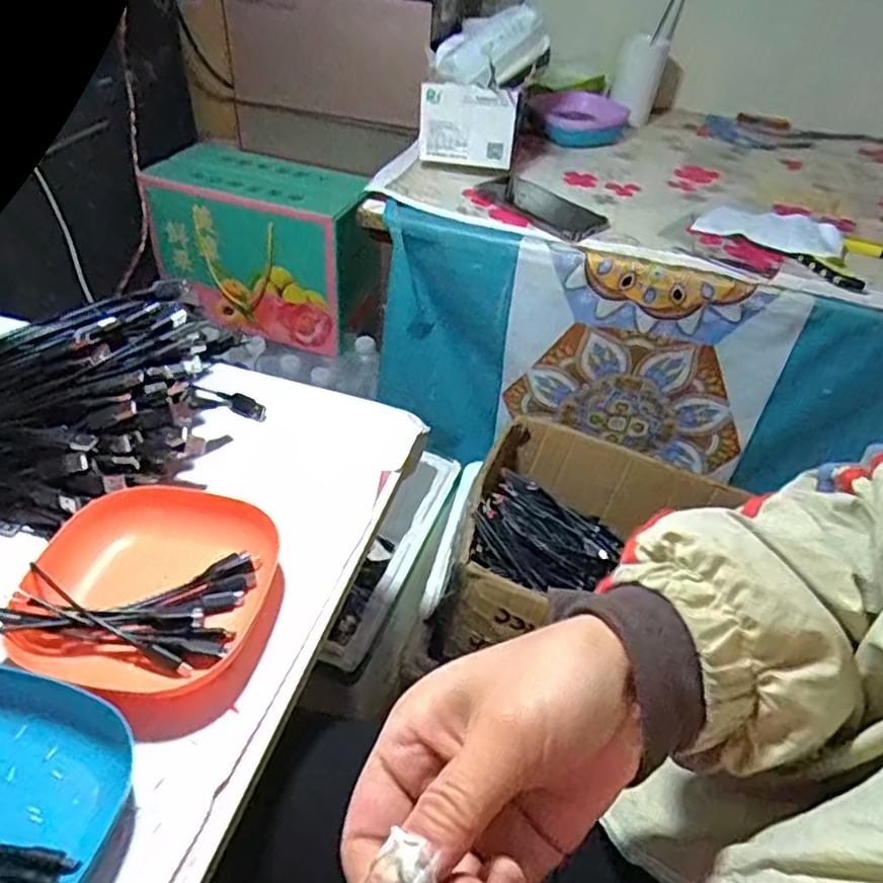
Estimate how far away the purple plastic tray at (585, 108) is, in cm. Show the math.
Edge pixels: (534, 109), (627, 109)
True size ≈ 14.2 cm
Size in pixels = 627 - 534 = 93 px
Focal length ≈ 680 px
Distance = focal length · true size / size in pixels = 680 · 14.2 / 93 = 103.8 cm
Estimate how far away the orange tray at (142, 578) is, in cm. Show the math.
Edge pixels: (0, 609), (263, 607)
True size ≈ 16.0 cm
Size in pixels = √((263 - 0)² + (609 - 607)²) = 263 px
Distance = focal length · true size / size in pixels = 680 · 16.0 / 263 = 41.4 cm
